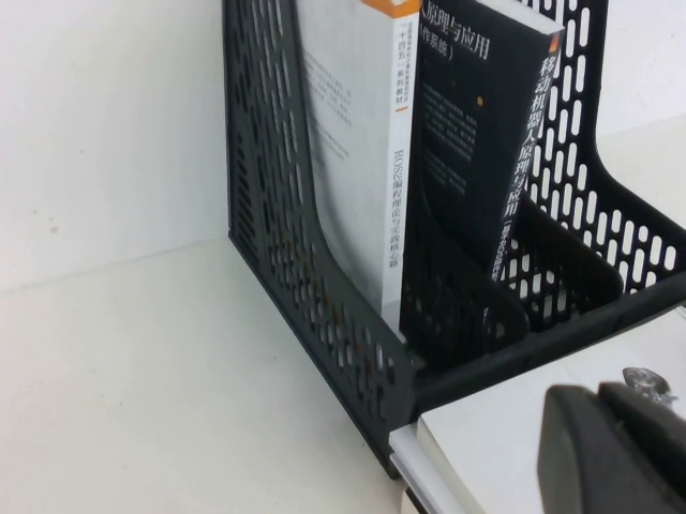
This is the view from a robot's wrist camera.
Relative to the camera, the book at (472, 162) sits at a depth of 40.0 centimetres.
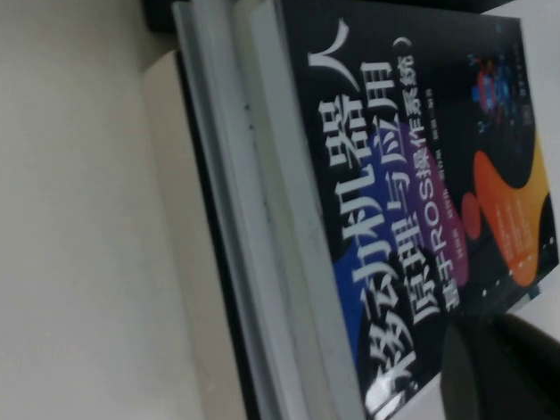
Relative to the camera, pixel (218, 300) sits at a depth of 25.0 centimetres.
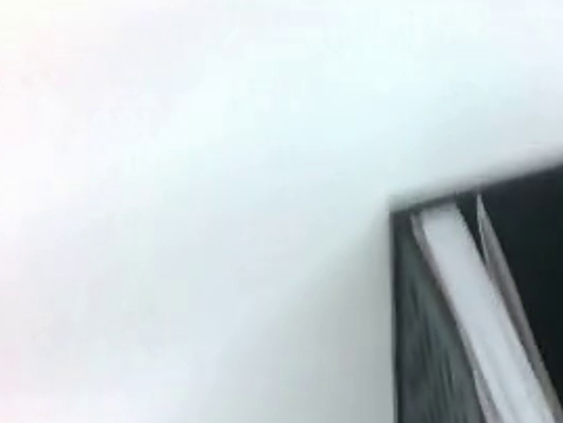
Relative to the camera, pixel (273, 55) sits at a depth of 47.0 centimetres.
